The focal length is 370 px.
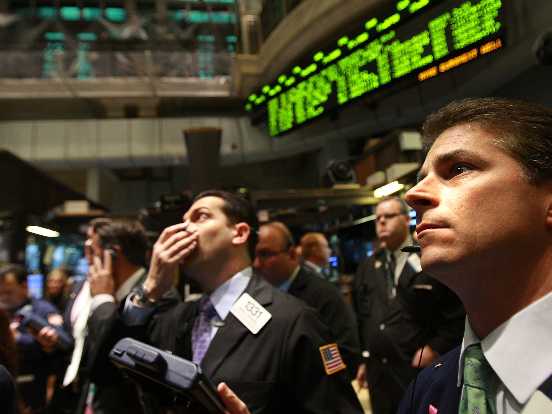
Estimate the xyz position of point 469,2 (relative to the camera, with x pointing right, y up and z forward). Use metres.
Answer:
(1.25, 1.32, 2.39)

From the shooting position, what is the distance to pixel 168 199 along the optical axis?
2597 millimetres

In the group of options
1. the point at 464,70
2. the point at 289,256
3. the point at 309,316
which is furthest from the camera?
the point at 464,70

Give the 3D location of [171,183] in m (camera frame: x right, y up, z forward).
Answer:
(-2.89, 0.65, 10.08)

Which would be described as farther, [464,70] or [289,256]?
[464,70]

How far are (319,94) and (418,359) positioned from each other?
417 centimetres

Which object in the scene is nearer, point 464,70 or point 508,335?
point 508,335

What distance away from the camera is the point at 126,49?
7370mm

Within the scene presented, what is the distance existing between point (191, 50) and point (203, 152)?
5.44 meters

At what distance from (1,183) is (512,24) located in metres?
5.63

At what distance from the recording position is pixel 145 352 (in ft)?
3.51

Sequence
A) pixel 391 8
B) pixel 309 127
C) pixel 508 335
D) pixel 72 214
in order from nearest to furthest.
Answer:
pixel 508 335, pixel 391 8, pixel 72 214, pixel 309 127

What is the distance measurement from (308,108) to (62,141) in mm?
5580

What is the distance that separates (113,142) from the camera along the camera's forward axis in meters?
7.98

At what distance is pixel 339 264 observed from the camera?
4059mm

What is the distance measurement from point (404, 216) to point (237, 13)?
23.2ft

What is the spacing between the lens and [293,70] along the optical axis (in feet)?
19.1

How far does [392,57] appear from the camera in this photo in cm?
416

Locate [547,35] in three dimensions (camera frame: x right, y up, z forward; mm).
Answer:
(928, 586, 1272)

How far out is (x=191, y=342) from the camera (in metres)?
1.44

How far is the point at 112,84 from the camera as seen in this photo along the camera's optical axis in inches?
285

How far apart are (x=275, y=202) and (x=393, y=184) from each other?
1387 mm
